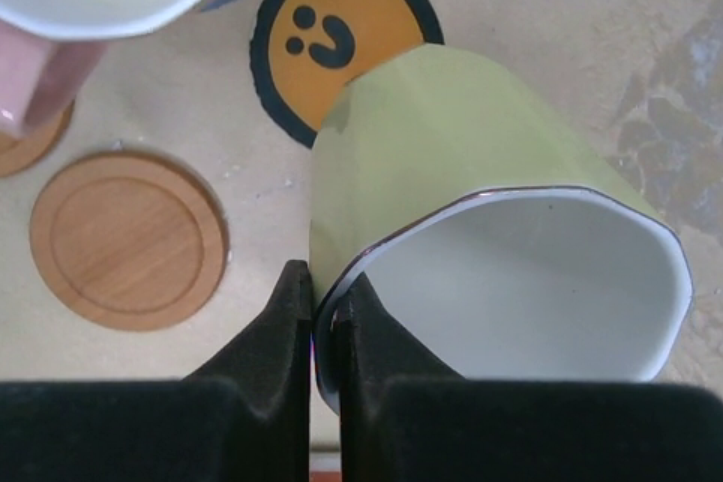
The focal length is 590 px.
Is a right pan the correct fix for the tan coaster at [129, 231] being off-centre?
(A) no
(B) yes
A
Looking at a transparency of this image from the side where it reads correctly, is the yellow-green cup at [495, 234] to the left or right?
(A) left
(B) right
B
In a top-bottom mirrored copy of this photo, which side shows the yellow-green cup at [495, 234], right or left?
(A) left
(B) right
B
